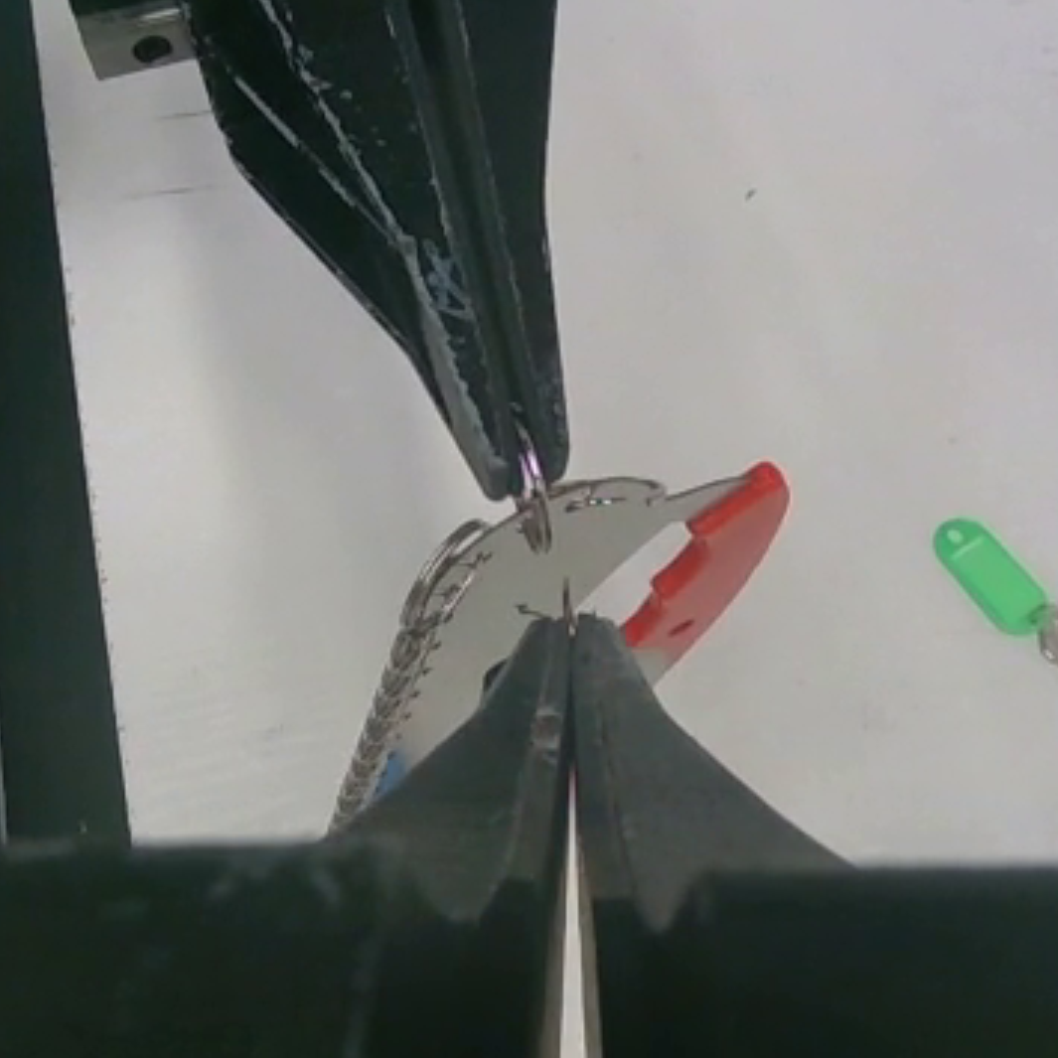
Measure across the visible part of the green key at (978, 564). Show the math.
Physical span ≈ 4.5 cm
Endpoints: (940, 526), (1035, 620)
Span in pixels = √((1035 - 940)² + (620 - 526)²) = 134 px
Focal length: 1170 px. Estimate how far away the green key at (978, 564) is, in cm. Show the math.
Depth = focal length · physical span / span in pixels = 1170 · 4.5 / 134 = 39.3 cm
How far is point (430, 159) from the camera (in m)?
0.148
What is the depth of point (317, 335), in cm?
42.3
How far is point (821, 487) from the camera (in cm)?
41.7
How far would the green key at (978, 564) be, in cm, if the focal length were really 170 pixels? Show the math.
Depth = focal length · physical span / span in pixels = 170 · 4.5 / 134 = 5.7 cm
